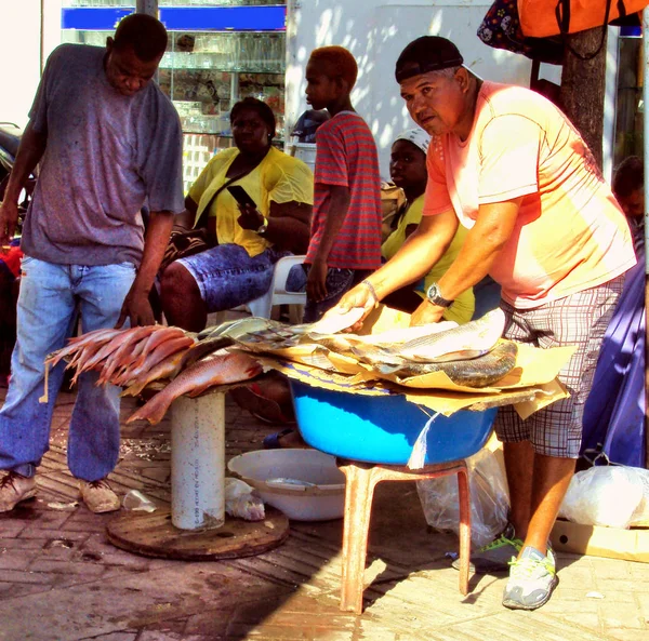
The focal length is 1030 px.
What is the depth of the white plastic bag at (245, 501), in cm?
434.8
